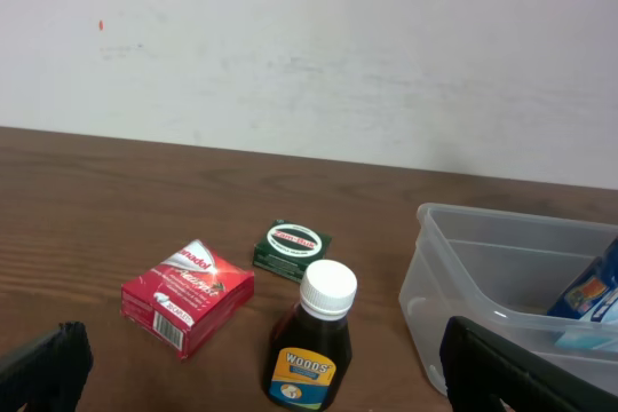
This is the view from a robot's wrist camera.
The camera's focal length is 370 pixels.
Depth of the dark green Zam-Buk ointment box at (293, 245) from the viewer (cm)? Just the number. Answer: 37.2
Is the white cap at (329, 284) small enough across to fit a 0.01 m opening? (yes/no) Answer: No
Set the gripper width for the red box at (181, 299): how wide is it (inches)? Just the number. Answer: 3.2
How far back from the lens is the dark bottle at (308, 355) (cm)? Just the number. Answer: 22.1
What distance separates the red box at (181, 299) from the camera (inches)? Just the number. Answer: 11.1
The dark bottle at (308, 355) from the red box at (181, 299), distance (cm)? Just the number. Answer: 10.8
